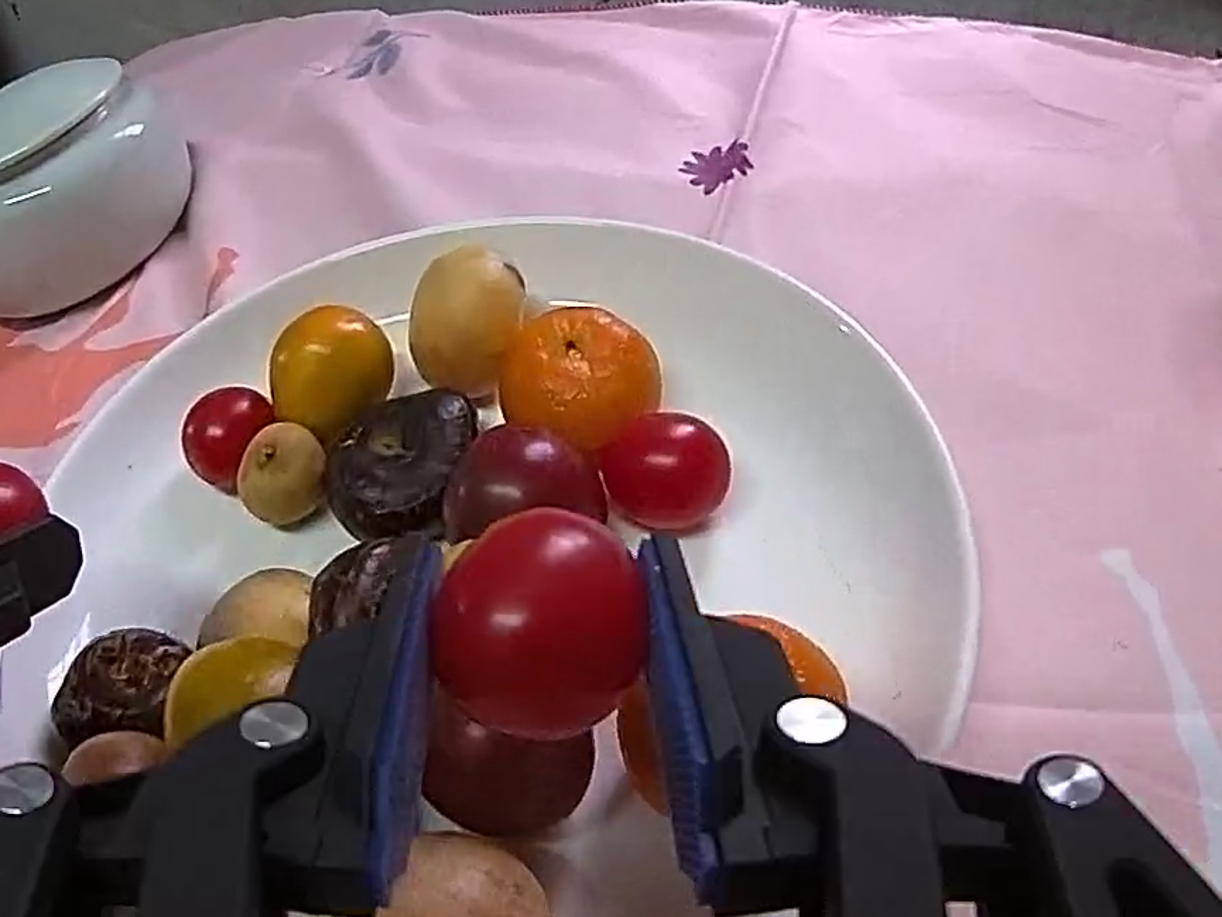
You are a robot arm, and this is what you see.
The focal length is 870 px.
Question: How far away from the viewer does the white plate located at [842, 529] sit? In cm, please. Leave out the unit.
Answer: 21

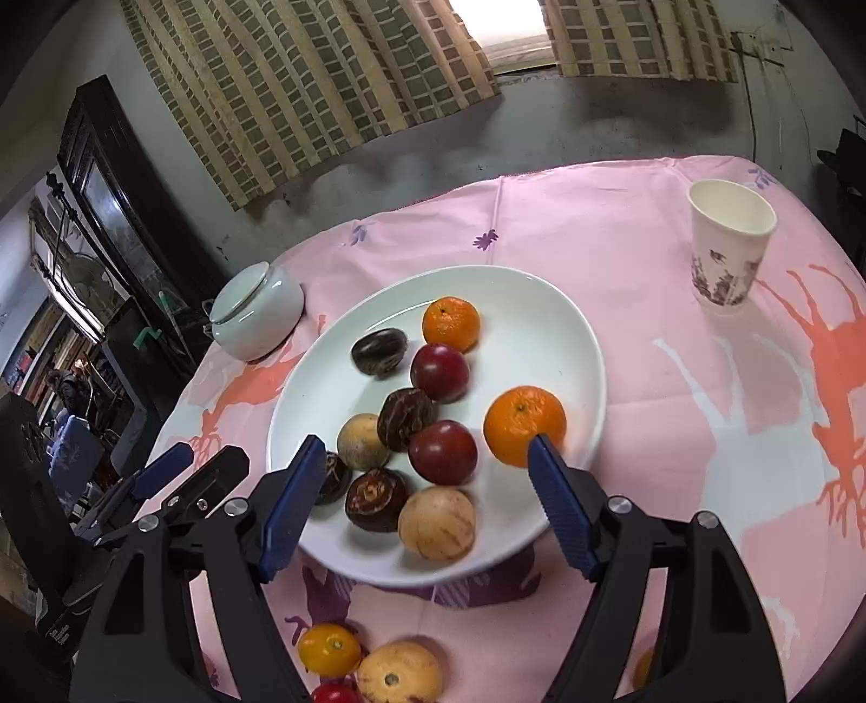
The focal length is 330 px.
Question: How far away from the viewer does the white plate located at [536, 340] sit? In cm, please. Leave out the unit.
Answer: 23

